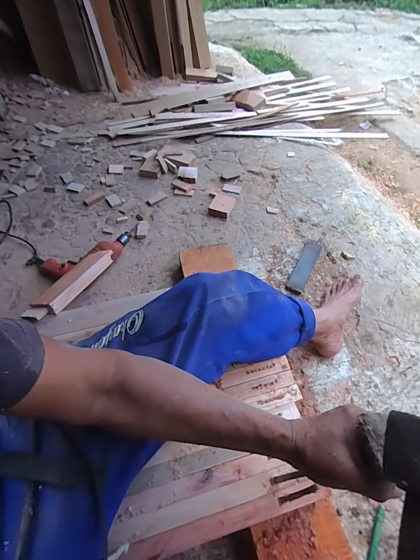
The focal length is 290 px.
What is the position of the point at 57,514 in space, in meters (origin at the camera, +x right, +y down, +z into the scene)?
(-0.166, 0.256, 0.333)

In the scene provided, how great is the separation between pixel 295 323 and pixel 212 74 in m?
1.471

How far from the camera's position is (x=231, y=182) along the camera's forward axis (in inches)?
43.94

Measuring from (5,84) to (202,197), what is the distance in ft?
4.085

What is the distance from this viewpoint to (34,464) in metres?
0.340

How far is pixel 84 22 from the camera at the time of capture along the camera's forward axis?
1.226 m

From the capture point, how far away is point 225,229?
3.168 feet

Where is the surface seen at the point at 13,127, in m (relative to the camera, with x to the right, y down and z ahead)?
(-0.838, -0.654, 1.225)

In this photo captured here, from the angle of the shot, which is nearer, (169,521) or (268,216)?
(169,521)

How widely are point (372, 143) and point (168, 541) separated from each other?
1756 millimetres

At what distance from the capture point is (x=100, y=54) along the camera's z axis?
126.3cm

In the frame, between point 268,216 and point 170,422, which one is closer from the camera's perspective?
point 170,422

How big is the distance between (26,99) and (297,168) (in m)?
1.304

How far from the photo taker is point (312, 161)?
1.176 m

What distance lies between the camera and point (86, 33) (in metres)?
1.260

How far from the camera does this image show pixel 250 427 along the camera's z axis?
322 millimetres

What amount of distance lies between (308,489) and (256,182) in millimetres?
977

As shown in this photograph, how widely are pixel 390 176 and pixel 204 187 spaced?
2.951 ft

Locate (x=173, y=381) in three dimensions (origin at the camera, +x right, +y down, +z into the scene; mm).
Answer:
(-40, 114, 332)

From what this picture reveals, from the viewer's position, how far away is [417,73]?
2011 mm

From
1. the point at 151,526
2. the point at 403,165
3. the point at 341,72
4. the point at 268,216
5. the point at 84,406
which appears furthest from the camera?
the point at 341,72

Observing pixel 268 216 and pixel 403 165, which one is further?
pixel 403 165

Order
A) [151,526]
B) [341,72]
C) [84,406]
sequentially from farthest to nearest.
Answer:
1. [341,72]
2. [151,526]
3. [84,406]
